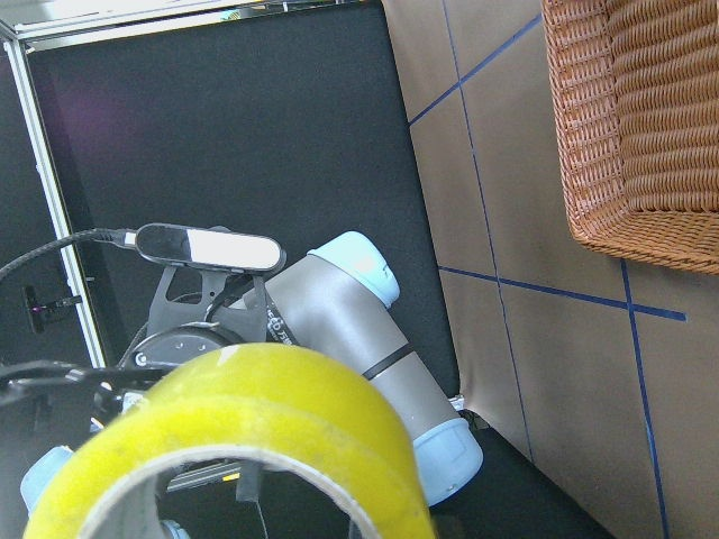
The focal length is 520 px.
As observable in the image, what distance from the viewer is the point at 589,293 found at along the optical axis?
29.46 inches

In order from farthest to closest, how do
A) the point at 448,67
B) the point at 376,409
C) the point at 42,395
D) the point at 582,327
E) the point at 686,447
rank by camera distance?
1. the point at 448,67
2. the point at 582,327
3. the point at 686,447
4. the point at 42,395
5. the point at 376,409

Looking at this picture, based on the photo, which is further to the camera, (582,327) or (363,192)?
(363,192)

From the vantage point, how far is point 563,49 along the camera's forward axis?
1.914 ft

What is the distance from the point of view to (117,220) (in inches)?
53.38

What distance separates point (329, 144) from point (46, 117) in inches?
28.32

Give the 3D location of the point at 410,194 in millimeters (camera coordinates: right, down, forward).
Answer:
(138, -203, 1443)

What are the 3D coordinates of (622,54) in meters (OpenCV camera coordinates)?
(0.283, -0.231, 0.560)

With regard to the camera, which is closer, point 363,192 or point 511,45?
point 511,45

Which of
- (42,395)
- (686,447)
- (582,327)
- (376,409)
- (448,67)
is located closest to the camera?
(376,409)

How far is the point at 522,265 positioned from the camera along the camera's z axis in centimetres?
93.2

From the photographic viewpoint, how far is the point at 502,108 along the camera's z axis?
87.4cm

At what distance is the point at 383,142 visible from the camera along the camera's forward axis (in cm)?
142.5

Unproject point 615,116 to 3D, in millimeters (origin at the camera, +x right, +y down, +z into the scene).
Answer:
(289, -173, 590)

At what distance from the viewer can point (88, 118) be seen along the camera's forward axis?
1326 mm

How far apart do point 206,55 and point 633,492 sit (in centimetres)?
132.7

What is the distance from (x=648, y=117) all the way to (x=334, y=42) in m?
1.02

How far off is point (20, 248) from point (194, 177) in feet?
1.51

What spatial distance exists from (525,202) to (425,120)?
1.600 feet

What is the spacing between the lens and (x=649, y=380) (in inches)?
25.88

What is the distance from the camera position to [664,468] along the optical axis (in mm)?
671

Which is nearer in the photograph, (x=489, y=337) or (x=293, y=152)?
(x=489, y=337)

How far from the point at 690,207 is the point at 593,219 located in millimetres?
111
